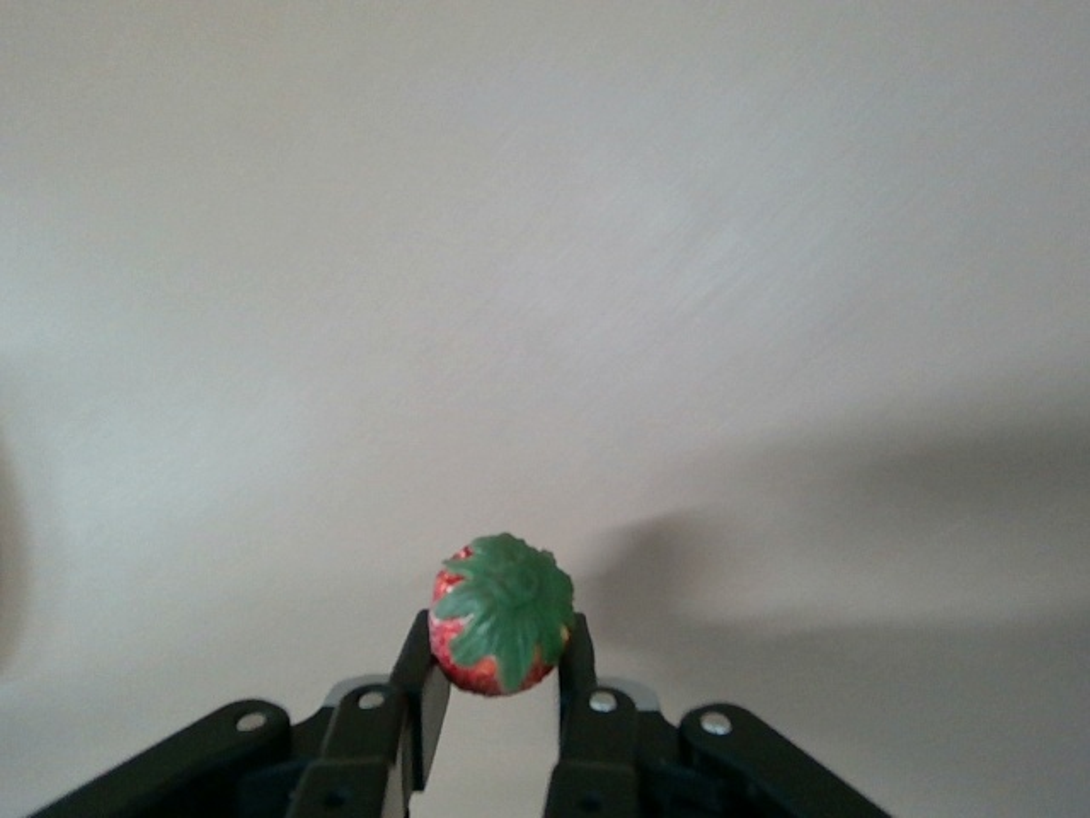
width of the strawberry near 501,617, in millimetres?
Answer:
30 millimetres
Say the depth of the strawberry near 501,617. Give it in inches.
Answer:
5.4 inches
